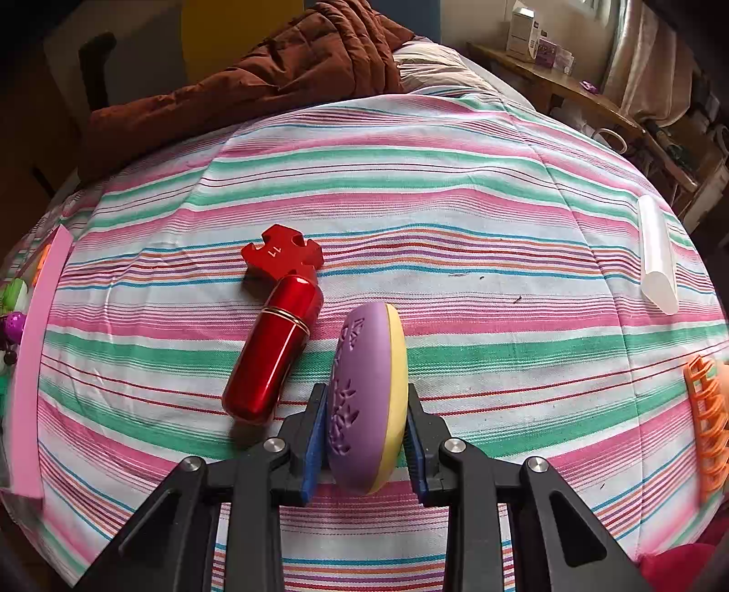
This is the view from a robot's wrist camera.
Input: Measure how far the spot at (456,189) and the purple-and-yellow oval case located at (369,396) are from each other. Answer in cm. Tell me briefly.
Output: Just about 16.6 centimeters.
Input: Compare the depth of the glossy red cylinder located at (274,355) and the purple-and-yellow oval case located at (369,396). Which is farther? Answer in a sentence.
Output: I'd go with the glossy red cylinder.
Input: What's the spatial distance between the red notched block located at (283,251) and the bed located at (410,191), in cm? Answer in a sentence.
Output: It comes to 10.1 centimeters.
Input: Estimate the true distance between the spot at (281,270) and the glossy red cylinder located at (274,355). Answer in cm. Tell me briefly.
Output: About 4.9 centimeters apart.
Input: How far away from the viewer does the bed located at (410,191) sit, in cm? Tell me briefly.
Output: 18.2 centimeters from the camera.
